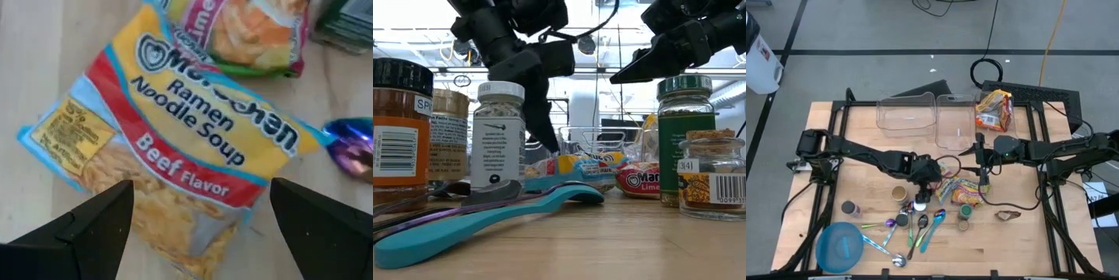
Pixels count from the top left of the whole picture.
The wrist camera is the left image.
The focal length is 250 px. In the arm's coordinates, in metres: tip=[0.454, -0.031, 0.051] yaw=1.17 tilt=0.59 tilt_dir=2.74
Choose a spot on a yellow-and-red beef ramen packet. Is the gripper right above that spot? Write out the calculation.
Yellow-and-red beef ramen packet: pixel (175, 147)
Where the gripper would land: (197, 187)
Error right in the image ≈ -0.011 m
Error up in the image ≈ 0.019 m
Image right, in the arm's axes = (cos(yaw), sin(yaw)) = (cos(1.17), sin(1.17)) = (0.390, 0.921)
Image up, in the arm's axes = (-sin(yaw), cos(yaw)) = (-0.921, 0.390)
Move = error right · image right + error up · image up = -0.011 · (0.390, 0.921) + 0.019 · (-0.921, 0.390) = (-0.022, -0.003) m
New position = tip + move = (0.454, -0.031) + (-0.022, -0.003) = (0.432, -0.034) m
Length of the move = √((-0.022)² + (-0.003)²) = 0.022 m
Lined up (within 0.02 m)? 0.022 ≥ 0.02, so no
